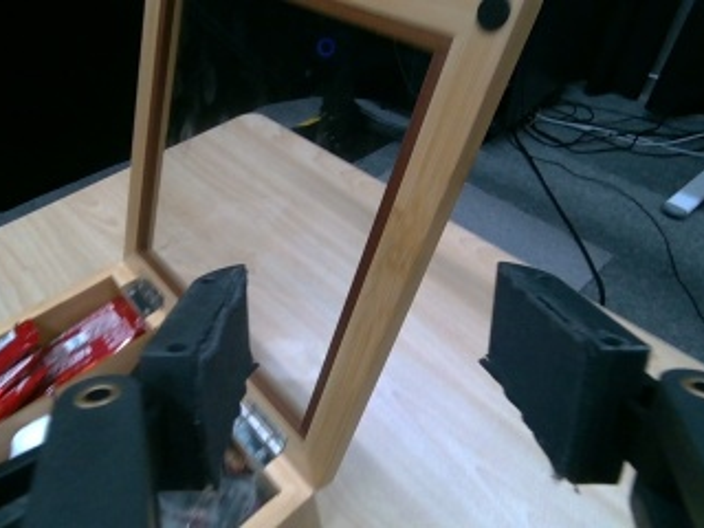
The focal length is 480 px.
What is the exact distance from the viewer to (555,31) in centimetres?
155.3

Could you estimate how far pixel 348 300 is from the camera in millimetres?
205

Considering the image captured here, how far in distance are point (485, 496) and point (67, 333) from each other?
0.30 meters

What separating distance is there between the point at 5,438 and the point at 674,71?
212.8 centimetres

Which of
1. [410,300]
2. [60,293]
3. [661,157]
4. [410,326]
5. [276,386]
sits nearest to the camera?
[410,300]

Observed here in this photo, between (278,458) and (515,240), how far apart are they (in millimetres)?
1256

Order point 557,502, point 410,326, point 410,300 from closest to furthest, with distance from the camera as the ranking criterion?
point 410,300
point 557,502
point 410,326

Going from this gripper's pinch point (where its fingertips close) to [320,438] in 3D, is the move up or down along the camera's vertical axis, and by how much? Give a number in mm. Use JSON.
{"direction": "down", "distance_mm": 79}

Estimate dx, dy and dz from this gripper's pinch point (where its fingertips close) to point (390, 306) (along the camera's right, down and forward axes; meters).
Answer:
(0.011, 0.010, 0.076)

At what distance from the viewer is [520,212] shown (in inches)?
57.92

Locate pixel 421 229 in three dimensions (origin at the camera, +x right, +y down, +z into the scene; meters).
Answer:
(0.025, -0.012, 0.174)

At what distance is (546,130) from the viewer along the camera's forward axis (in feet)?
5.86

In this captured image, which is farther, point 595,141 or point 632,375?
point 595,141

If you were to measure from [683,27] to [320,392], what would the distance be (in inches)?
79.62

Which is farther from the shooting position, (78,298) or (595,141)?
(595,141)

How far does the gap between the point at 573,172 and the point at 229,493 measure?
162.8cm

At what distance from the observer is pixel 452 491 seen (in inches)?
12.13

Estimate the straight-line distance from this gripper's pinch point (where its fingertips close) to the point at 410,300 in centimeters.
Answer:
8.2

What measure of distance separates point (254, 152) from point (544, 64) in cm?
167.3

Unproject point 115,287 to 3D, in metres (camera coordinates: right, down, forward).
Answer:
(-0.176, 0.017, 0.347)

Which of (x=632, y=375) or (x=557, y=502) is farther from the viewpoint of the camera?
(x=557, y=502)

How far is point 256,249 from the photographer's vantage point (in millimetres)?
265

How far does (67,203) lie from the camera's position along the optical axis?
0.52 metres

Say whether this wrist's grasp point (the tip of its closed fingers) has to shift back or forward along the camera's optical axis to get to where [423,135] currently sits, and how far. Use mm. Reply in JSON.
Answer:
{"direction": "forward", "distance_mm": 54}

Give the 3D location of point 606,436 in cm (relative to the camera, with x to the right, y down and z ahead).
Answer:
(3.9, 2.6, 7.5)

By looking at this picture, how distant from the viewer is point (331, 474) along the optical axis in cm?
24.2

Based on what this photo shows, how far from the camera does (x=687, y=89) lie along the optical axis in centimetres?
174.3
